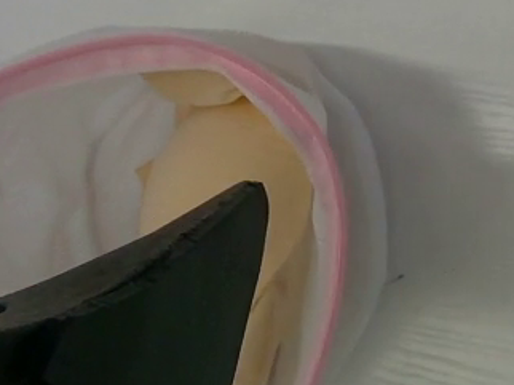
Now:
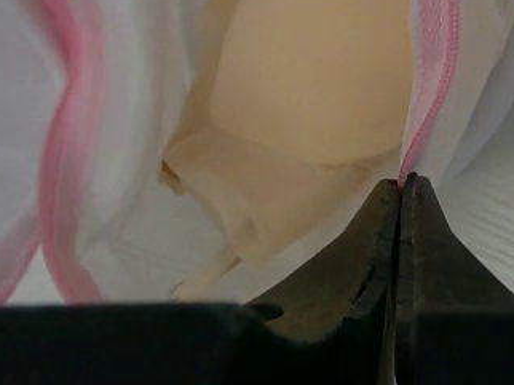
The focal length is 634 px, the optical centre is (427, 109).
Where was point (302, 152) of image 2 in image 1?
hidden
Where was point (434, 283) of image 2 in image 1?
on the gripper
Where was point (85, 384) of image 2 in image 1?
on the gripper
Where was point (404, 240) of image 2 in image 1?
on the gripper
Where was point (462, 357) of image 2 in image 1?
on the gripper
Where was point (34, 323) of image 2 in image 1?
on the gripper
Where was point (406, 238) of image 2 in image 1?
on the gripper
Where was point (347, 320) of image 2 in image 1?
on the gripper
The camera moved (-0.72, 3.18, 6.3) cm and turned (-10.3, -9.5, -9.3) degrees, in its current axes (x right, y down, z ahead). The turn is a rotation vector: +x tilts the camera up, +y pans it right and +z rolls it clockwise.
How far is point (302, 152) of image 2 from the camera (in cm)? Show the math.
Same point in image 1: hidden, so can't triangulate
Depth by eye ≈ 21.2 cm
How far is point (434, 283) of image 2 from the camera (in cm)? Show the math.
Same point in image 1: it moves with the camera, so can't triangulate
Depth by eye ≈ 8.4 cm
